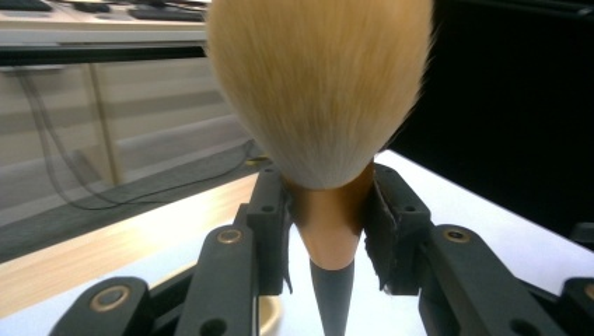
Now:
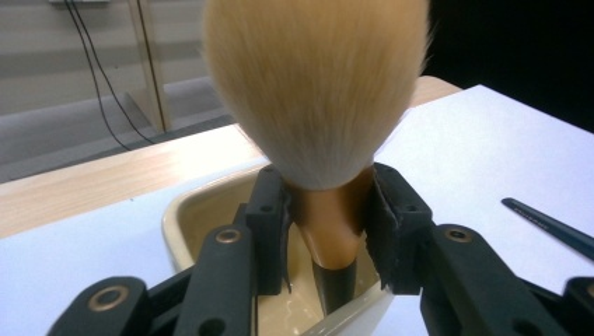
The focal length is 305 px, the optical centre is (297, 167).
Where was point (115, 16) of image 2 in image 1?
[67, 80]
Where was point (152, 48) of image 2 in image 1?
[104, 107]
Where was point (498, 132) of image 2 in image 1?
hidden
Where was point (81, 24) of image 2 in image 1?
[30, 89]
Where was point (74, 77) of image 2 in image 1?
[20, 138]
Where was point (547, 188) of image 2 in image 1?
hidden
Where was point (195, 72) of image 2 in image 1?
[147, 127]
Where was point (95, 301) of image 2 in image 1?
on the gripper
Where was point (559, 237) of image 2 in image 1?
hidden
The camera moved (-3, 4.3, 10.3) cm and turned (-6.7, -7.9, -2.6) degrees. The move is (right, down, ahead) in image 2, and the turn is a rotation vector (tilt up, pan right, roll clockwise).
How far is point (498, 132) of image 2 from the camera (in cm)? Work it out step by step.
In image 1: hidden, so can't triangulate
Depth by eye ~ 43.0 cm
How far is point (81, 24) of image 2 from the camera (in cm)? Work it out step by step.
In image 1: (30, 89)
Lens distortion: small
Without the rotation = (30, 89) rotated by (6.7, 7.9, 2.6) degrees = (93, 49)
Disparity in y = 49 - 24 = 25 px
Pixels from centre = 49 - 167 = -118 px
Depth = (focal length * move down - pixels from centre * move ahead) / disparity = (305 * 4.3 - (-118) * 10.3) / 25 = (1311.5 - (-1215.4)) / 25 = 2526.9 / 25 = 101.1 cm
